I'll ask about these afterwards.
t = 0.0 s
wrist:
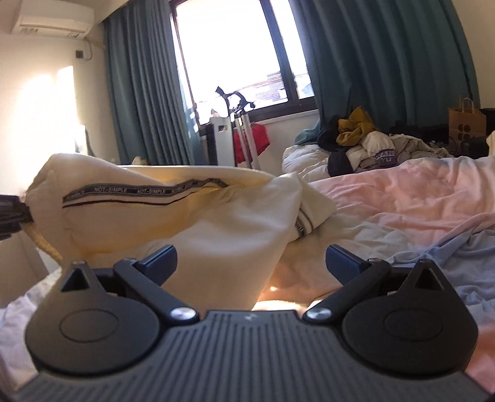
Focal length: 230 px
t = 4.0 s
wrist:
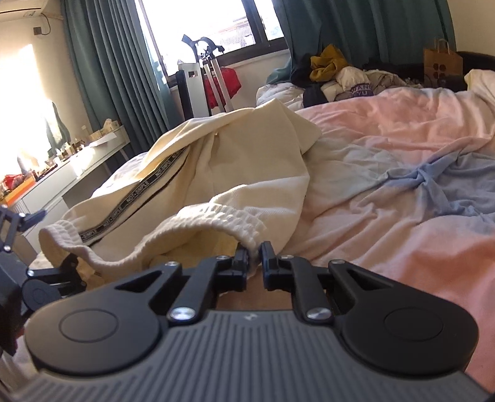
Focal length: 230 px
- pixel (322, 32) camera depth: 112.7 centimeters
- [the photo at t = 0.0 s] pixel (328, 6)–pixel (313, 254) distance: 162.6 centimeters
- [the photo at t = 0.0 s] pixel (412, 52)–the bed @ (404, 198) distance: 145.9 centimeters
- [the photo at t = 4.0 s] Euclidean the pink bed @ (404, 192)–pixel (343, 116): 27.4 centimeters
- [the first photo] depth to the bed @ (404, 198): 38.8 centimeters
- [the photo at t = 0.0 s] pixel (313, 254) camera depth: 34.2 centimeters
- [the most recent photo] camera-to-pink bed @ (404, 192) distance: 25.3 centimeters
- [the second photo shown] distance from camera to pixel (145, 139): 177.0 centimeters
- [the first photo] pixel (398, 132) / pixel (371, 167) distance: 36.3 centimeters
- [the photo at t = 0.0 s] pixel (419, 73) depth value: 108.9 centimeters
